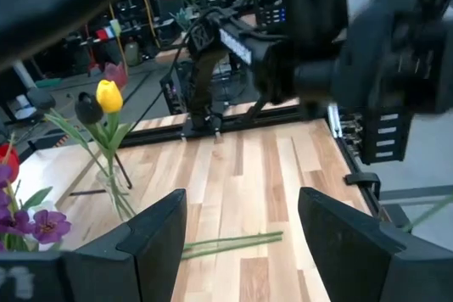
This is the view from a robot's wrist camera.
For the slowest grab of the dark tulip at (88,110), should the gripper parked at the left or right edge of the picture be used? Right
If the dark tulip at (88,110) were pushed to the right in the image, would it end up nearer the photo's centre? Yes
